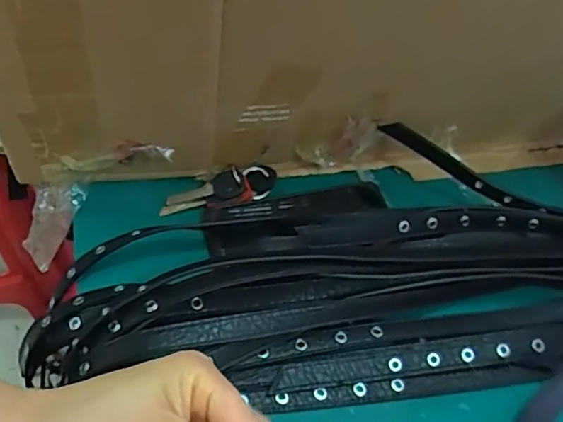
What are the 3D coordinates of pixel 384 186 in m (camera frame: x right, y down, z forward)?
(0.100, -0.024, 0.535)

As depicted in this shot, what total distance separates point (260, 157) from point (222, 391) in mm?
279

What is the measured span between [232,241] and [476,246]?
8.21 inches

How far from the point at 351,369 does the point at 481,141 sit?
0.283m

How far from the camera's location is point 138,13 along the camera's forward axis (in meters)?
0.344

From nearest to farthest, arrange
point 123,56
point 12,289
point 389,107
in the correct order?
point 123,56
point 389,107
point 12,289

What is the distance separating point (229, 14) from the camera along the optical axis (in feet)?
1.173

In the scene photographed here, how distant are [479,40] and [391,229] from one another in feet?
0.532

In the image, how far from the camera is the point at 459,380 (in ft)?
1.387

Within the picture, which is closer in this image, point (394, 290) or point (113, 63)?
point (113, 63)

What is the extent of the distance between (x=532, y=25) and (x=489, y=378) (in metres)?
0.272

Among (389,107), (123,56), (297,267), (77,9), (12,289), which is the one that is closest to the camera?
(77,9)

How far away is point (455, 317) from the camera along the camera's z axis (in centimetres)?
45.4

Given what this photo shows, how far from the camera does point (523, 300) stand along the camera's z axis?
476mm

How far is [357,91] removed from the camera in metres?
0.443

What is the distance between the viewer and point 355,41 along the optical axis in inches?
15.77

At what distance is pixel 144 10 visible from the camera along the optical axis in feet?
1.129

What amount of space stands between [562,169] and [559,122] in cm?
4.9

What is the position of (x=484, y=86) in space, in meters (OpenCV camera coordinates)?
(0.175, -0.107, 0.471)

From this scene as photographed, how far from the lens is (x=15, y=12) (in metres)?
0.332

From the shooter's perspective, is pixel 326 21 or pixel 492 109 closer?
pixel 326 21

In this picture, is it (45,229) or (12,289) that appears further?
(12,289)

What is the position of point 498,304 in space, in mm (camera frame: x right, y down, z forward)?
(186, 80, 468)
